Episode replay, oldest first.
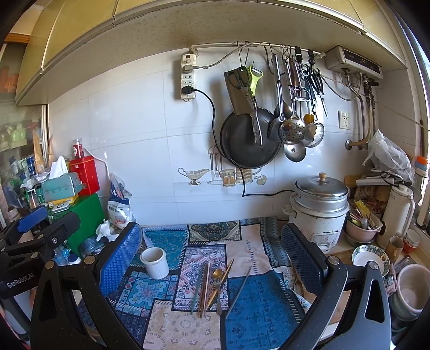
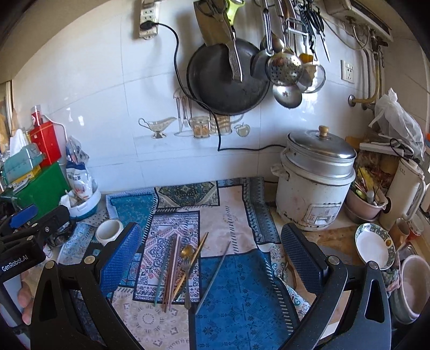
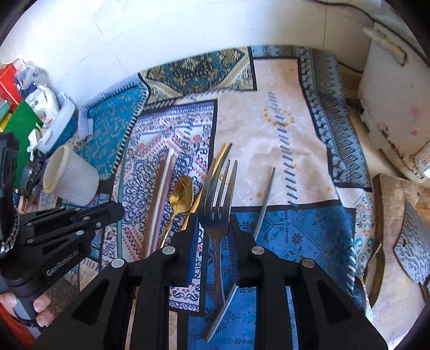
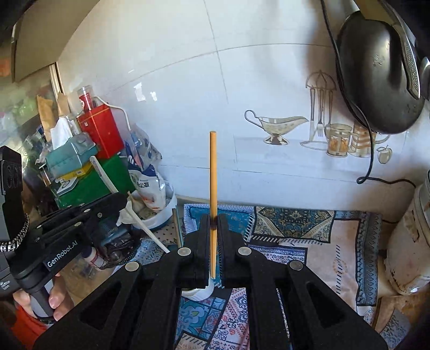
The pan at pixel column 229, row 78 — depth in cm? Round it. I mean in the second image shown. 38 centimetres
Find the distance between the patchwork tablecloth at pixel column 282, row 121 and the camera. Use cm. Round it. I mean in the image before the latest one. 23 centimetres
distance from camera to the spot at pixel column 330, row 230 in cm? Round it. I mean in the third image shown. 15 centimetres
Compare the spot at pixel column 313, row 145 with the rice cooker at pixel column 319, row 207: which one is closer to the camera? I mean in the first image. the rice cooker at pixel column 319, row 207
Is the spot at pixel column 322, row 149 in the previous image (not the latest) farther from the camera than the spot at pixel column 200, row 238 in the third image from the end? no
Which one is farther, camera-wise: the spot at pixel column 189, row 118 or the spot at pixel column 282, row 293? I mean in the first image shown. the spot at pixel column 189, row 118
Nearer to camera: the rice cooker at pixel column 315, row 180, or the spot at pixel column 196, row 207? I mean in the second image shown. the rice cooker at pixel column 315, row 180
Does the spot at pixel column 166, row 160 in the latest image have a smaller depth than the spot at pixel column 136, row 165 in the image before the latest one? no
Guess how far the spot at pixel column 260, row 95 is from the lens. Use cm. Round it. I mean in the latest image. 29 centimetres
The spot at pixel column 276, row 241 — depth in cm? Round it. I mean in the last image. 42 centimetres
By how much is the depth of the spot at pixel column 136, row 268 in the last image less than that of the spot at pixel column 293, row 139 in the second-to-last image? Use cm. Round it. 15 centimetres
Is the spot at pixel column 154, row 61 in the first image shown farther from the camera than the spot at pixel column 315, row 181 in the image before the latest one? yes
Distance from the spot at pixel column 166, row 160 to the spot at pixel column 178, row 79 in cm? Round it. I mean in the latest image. 26 centimetres
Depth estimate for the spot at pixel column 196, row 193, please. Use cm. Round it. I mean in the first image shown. 73 centimetres
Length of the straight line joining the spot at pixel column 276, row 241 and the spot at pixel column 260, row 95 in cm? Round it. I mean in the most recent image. 38 centimetres
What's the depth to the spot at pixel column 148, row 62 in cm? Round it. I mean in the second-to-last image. 28 centimetres
